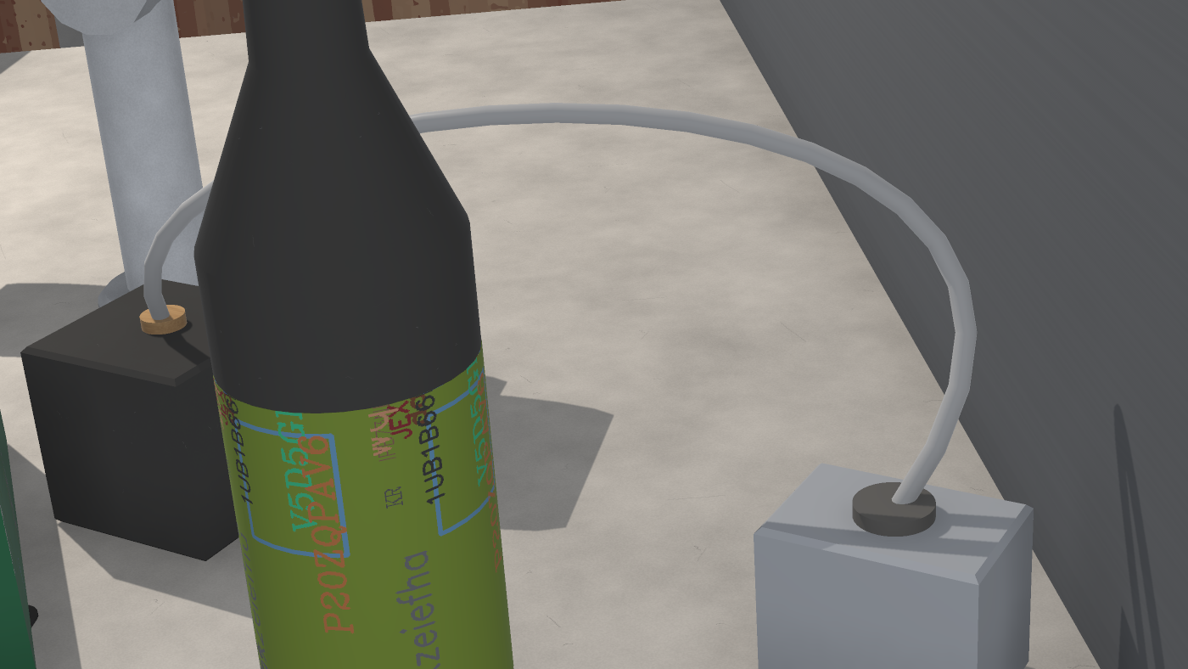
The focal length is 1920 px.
camera to the spot at x=283, y=74 longer than camera to the spot at x=86, y=527? No.
i need the depth for the spot at x=18, y=605
Roughly is fine. Tell me briefly. Looks like 659 mm.
What's the z-distance of the spot at x=414, y=226 from the camera? Roughly is fine. Tell me briefly. 507 mm or so.
So how far is the spot at x=283, y=74 from the spot at x=263, y=246? Roughly is fine. Tell me briefly. 45 mm
Which sits in front relative to the camera, the spot at x=263, y=246 or the spot at x=761, y=365? Answer in a sentence. The spot at x=263, y=246 is closer to the camera.
What's the as-the-crow-flies distance from the spot at x=414, y=226 to the spot at x=273, y=185? Roughly is fine. Tell me briefly. Looks like 38 mm.
